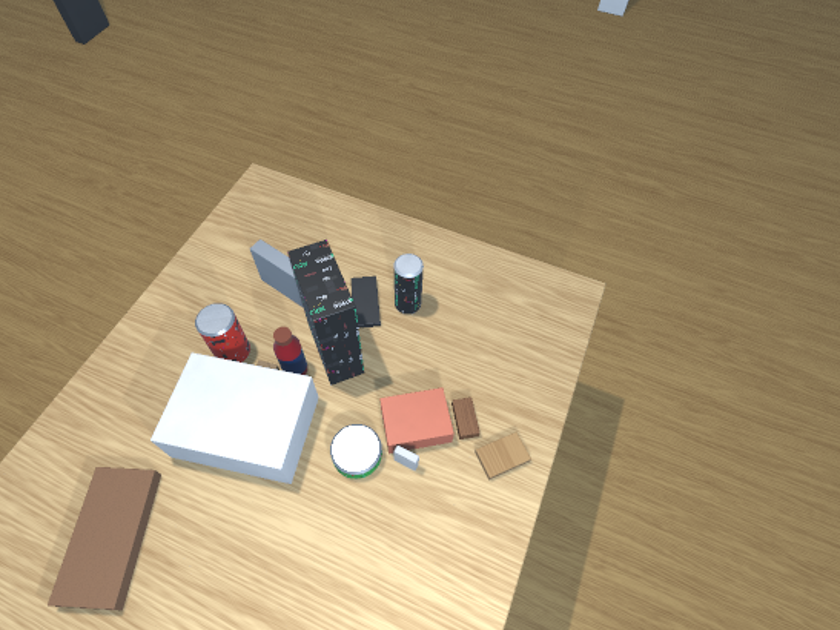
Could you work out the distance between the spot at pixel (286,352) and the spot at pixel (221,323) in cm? 12.0
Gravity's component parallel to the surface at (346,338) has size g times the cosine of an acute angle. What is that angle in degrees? 0
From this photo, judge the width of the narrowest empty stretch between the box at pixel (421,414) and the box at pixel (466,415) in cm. 1.3
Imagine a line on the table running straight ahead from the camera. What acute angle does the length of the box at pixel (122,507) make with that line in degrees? 1
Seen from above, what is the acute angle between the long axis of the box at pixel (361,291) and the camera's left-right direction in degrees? 83
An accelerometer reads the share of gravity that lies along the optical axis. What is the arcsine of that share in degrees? 59
